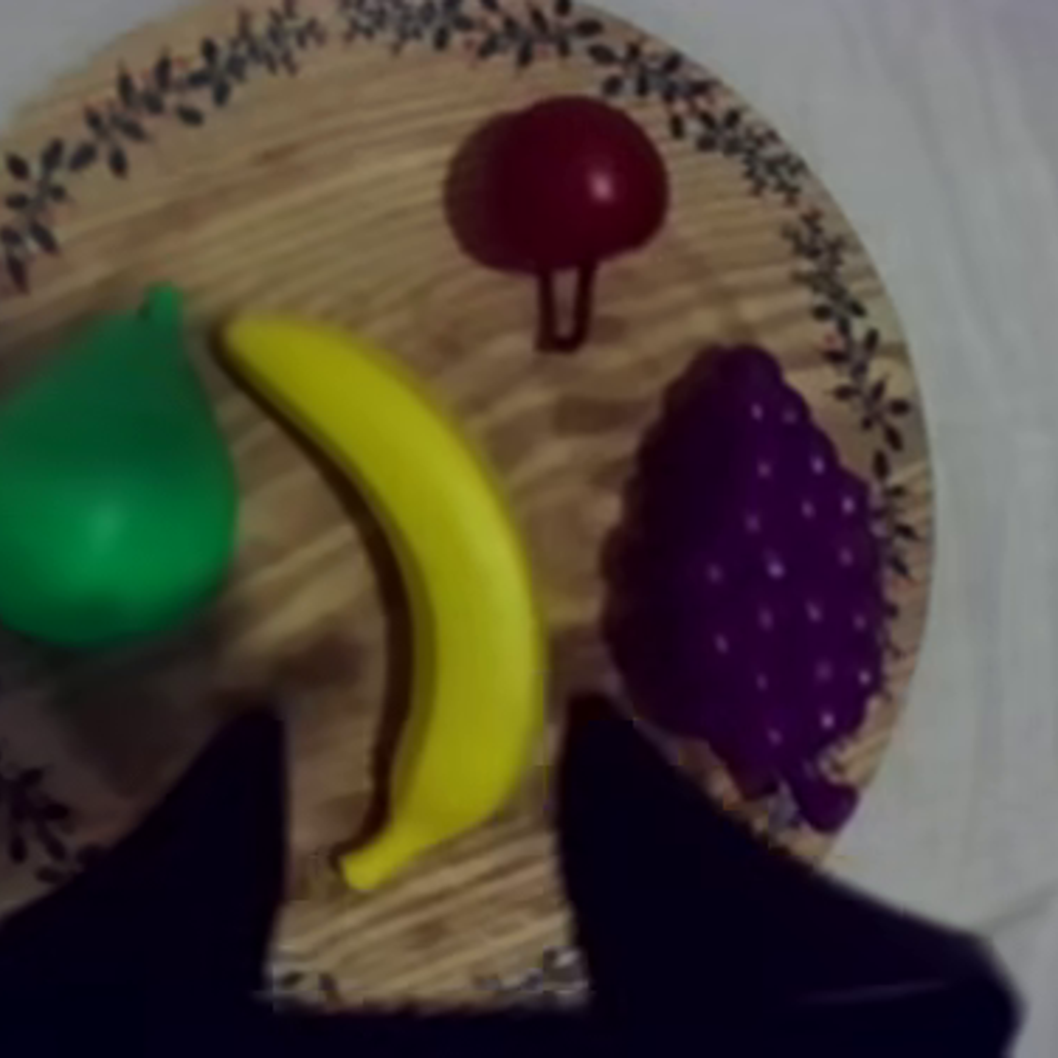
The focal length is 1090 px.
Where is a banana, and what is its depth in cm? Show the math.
Position in the image: (339, 386)
Opposite edges: (347, 334), (460, 831)
Size in the image = sqrt((460 - 347)^2 + (831 - 334)^2) = 510 px
Physical size ≈ 13.1 cm
Distance = focal length * physical size / size in the image = 1090 * 13.1 / 510 = 28.0 cm
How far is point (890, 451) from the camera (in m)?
0.328
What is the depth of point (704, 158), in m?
0.315
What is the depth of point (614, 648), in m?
0.309
